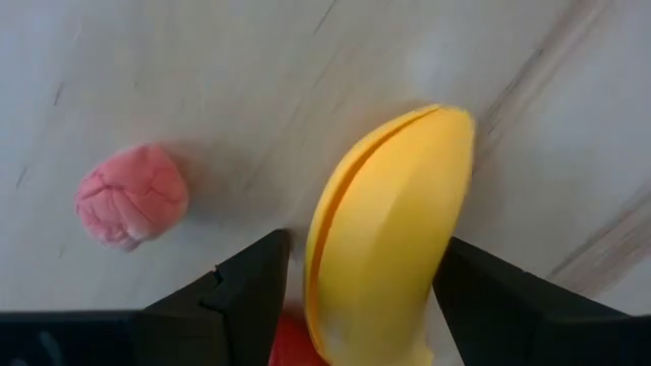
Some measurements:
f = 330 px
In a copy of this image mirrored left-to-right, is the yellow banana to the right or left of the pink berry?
left

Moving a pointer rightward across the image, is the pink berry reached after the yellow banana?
no

